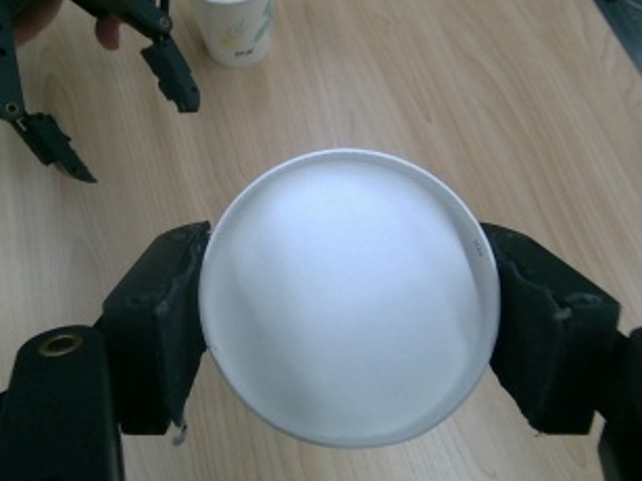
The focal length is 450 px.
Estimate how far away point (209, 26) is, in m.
0.325
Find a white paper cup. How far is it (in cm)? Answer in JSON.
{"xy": [230, 3], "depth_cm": 29.4}
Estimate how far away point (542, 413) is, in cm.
7.3
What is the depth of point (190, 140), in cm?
35.2
